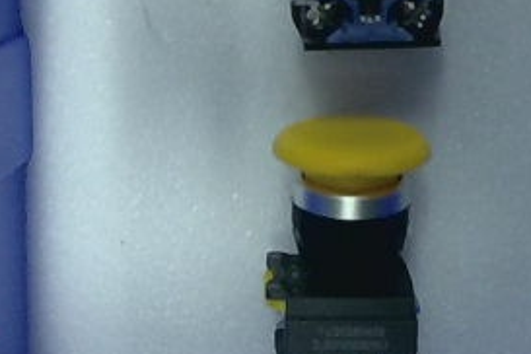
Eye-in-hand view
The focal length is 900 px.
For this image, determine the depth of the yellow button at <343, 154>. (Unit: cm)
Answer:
21.0 cm
